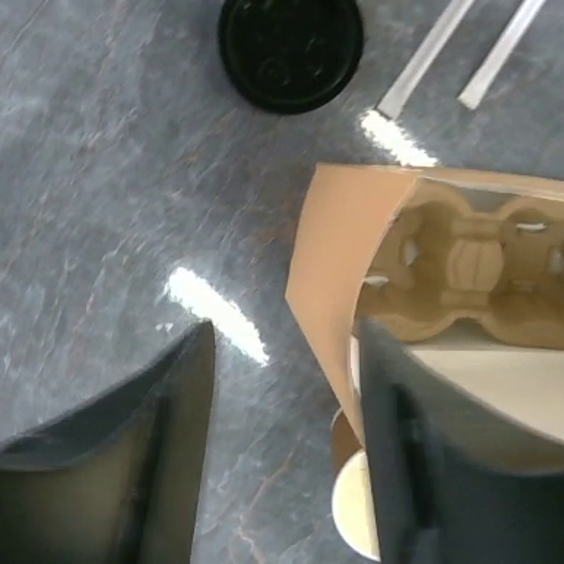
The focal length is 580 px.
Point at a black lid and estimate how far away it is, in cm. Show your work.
Position in the image: (291, 34)
Edges: (219, 36), (363, 36)
Apparent size = 363 - 219 = 144 px
Actual size ≈ 8.7 cm
Depth = focal length × actual size / apparent size = 580 × 8.7 / 144 = 35.0 cm
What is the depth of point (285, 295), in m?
0.401
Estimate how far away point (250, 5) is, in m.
0.346
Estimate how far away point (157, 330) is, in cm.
40.3
